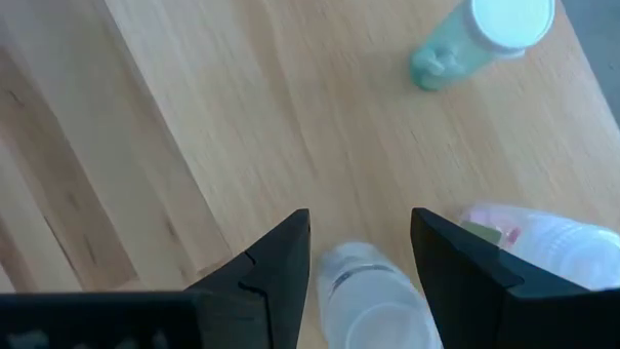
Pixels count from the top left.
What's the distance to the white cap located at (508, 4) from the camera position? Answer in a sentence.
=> The white cap located at (508, 4) is at a depth of 0.094 m.
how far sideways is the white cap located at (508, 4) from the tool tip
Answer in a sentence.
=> I need to move sideways to line up with the white cap located at (508, 4), and the move is 0.039 m right.
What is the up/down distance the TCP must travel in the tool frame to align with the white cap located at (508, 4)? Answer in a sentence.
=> The vertical component of the white cap located at (508, 4)'s offset from the gripper axis, in the wrist image, is 0.066 m up.
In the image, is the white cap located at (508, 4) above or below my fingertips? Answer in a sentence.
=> In the image, the white cap located at (508, 4) is above the fingertips.
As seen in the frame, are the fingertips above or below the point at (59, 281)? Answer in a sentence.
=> In the frame, the fingertips are above the point at (59, 281).
